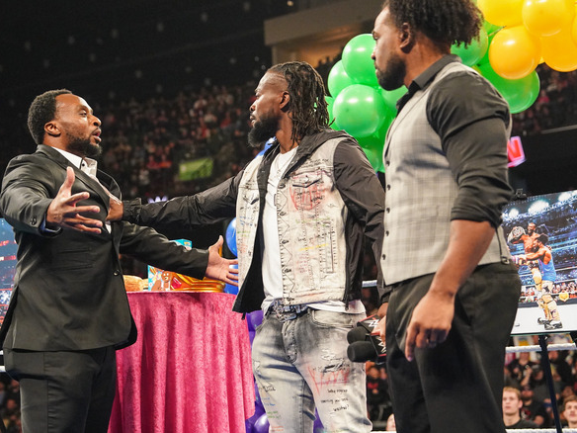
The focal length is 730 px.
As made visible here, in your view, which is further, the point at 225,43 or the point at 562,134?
the point at 225,43

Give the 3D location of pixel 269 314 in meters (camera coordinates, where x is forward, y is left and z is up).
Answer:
(2.07, 0.05, -0.28)

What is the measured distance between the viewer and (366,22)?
41.9ft

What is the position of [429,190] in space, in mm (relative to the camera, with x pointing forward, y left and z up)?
(1391, -269, 50)

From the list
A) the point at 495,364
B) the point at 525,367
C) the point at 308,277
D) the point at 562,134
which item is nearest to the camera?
the point at 495,364

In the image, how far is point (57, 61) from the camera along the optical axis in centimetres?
1541

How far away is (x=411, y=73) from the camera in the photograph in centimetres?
152

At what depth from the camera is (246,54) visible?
15.1m

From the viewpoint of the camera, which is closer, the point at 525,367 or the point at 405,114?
the point at 405,114

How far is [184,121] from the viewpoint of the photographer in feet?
44.6

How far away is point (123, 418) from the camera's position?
256cm

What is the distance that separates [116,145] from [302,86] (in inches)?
462

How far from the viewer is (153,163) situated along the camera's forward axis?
13.1 m

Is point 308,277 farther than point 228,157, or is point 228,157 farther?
point 228,157

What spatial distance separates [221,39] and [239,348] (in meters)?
13.2

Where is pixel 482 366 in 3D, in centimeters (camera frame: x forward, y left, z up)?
(129, -34, -26)

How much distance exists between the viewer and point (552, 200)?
9.60ft

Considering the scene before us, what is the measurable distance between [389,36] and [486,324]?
63 cm

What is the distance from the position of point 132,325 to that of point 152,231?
43cm

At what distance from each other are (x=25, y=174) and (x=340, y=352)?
43.0 inches

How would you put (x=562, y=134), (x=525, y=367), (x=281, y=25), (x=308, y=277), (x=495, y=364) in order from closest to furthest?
1. (x=495, y=364)
2. (x=308, y=277)
3. (x=525, y=367)
4. (x=562, y=134)
5. (x=281, y=25)

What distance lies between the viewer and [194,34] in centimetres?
1561

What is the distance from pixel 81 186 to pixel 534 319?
180 centimetres
